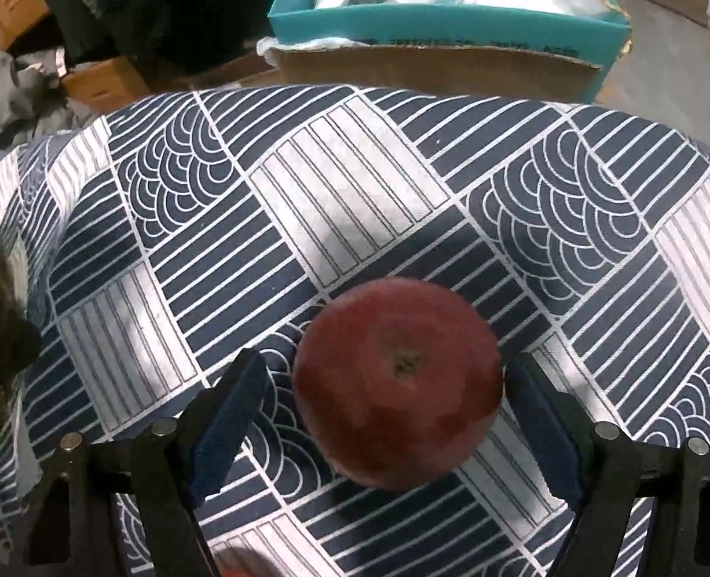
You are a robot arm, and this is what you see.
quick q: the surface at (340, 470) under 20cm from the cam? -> Yes.
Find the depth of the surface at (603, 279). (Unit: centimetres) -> 13.7cm.
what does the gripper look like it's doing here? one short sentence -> It looks like it's picking up or placing a round red object on the patterned cloth.
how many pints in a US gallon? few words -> 8 pints
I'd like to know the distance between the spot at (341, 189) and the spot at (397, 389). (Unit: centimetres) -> 10.3cm.
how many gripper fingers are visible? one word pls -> Two
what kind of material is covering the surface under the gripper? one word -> Fabric
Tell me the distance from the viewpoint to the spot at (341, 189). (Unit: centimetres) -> 16.2cm.
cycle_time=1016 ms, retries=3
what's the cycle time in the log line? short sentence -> The cycle time is 1016 ms.
